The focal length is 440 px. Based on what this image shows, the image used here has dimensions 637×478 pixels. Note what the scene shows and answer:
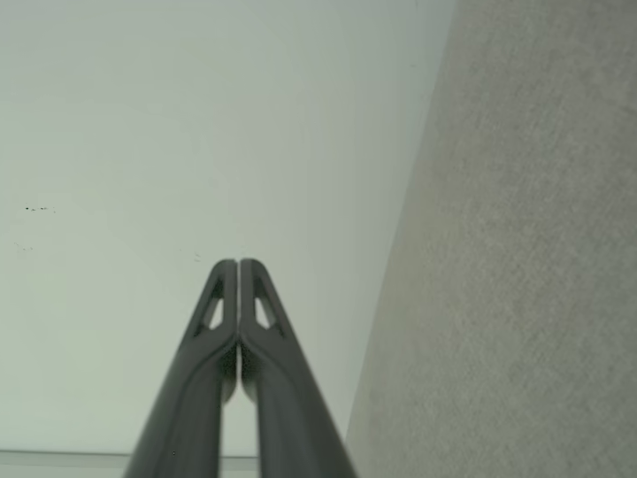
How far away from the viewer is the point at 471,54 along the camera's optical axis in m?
0.31

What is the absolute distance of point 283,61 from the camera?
541 millimetres

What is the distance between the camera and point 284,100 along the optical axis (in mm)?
570

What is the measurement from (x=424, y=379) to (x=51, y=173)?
1.833 ft

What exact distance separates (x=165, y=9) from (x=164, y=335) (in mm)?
552

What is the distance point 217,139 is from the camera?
58.7 cm

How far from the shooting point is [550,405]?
0.22 metres

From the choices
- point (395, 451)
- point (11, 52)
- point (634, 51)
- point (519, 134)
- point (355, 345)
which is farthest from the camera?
point (355, 345)

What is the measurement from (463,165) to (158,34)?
0.40 m

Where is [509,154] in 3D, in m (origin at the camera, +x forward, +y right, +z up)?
(0.259, 0.102, 0.046)

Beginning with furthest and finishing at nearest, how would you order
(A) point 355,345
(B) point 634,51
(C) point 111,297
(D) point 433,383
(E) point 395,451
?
(A) point 355,345 → (C) point 111,297 → (E) point 395,451 → (D) point 433,383 → (B) point 634,51

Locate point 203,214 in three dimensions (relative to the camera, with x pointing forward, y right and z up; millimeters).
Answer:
(649, -177, 39)

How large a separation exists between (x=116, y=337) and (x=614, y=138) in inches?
31.21

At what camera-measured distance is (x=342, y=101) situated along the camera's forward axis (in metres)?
0.58

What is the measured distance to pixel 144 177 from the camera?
0.60m

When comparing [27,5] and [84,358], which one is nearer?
[27,5]

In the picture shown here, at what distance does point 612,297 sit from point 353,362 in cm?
72.0

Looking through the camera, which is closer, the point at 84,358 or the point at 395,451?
the point at 395,451

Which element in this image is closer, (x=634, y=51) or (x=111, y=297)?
(x=634, y=51)

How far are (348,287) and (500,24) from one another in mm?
538

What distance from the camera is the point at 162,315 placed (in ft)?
2.47

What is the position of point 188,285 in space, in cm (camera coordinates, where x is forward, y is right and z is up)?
(72.0, -22.2, -7.9)

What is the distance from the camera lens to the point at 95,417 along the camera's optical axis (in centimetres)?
85.0
